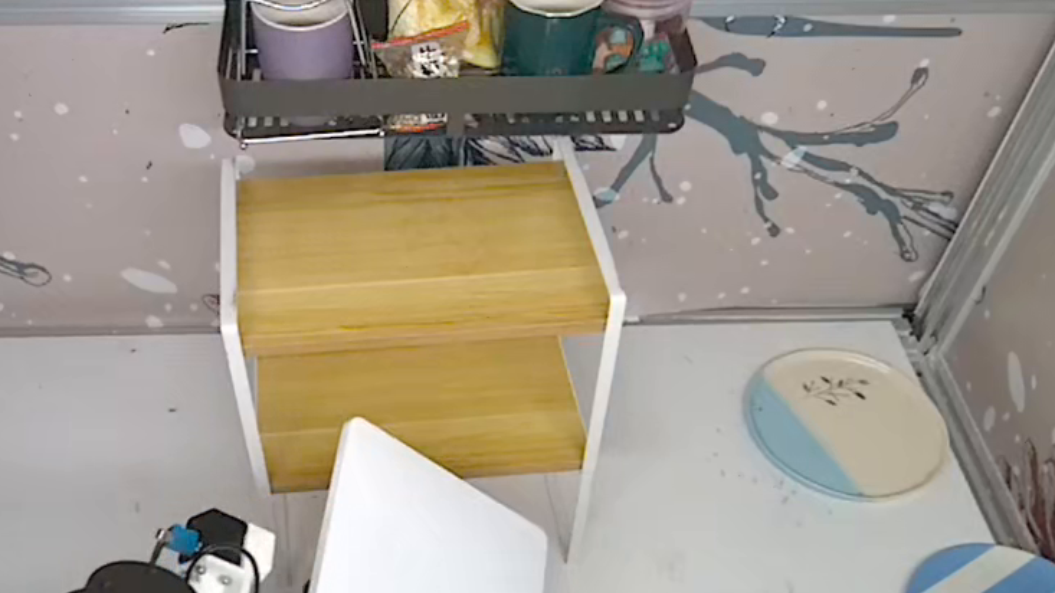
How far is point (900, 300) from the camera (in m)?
1.271
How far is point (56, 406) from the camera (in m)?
1.193
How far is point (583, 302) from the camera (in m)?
0.796
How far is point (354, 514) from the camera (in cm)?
68.5
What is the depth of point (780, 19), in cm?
101.7
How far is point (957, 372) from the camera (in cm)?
124.9
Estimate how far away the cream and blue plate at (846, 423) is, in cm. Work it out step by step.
Endpoints: (749, 423), (944, 423)
Physical size: about 21.5 cm
Size in pixels = 944 - 749 = 195 px
Focal length: about 1050 px
Distance from the camera = focal length * physical size / size in pixels = 1050 * 21.5 / 195 = 115.8 cm
